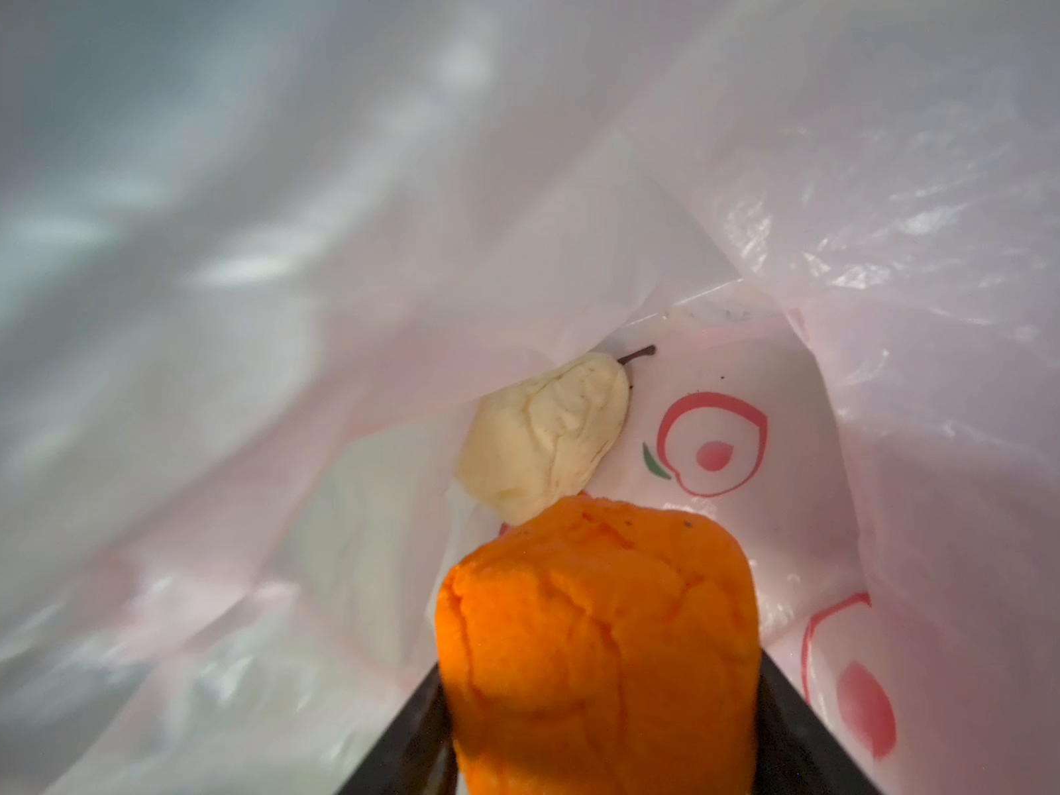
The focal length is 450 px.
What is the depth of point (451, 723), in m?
0.079
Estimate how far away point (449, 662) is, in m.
0.075
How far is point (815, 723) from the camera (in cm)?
7.1
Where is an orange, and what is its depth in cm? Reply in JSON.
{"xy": [596, 727], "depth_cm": 6.5}
